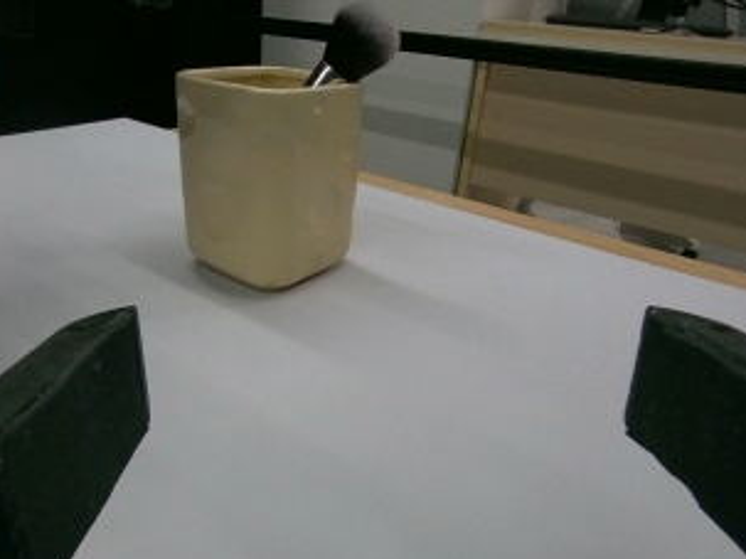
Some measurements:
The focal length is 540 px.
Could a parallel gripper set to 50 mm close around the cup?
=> no
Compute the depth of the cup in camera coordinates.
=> approx. 262 mm
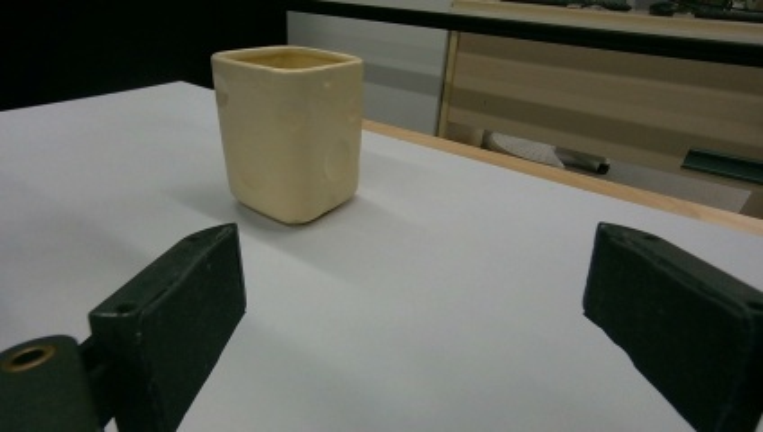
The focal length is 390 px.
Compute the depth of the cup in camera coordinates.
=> approx. 238 mm
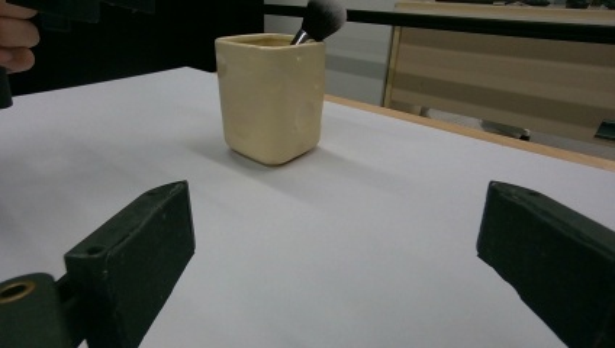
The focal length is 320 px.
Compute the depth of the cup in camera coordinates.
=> approx. 263 mm
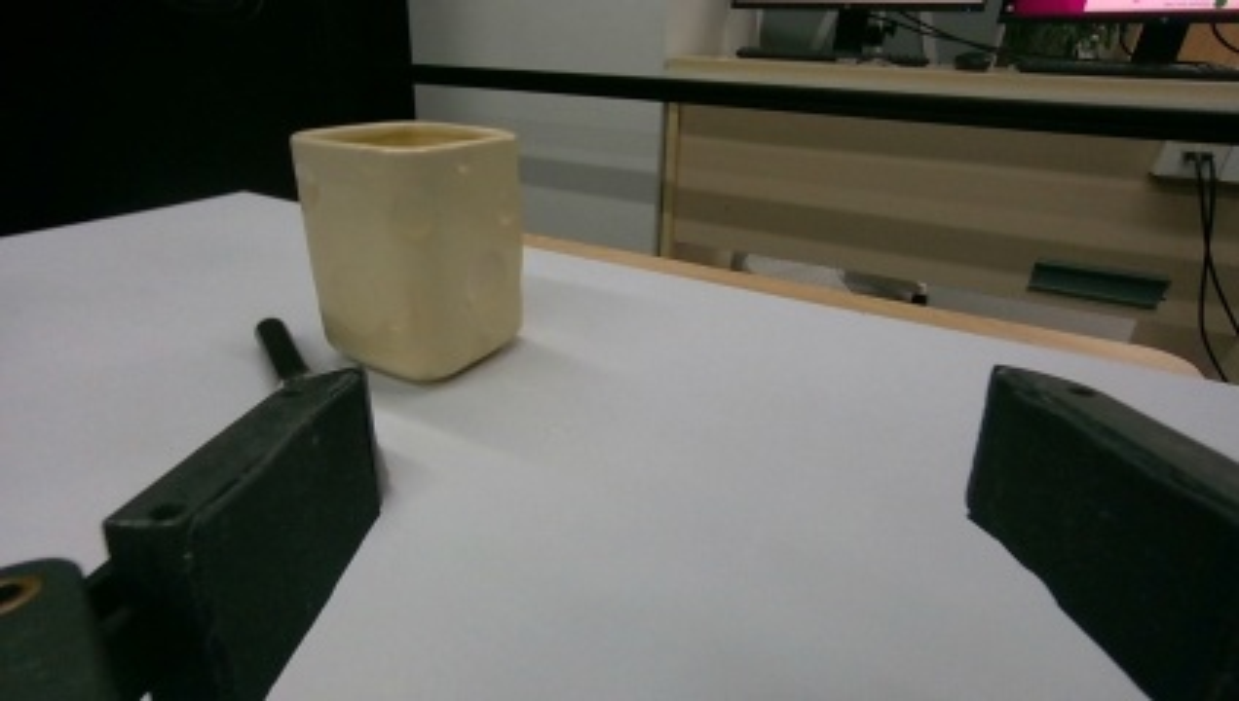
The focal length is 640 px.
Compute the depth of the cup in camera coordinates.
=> approx. 265 mm
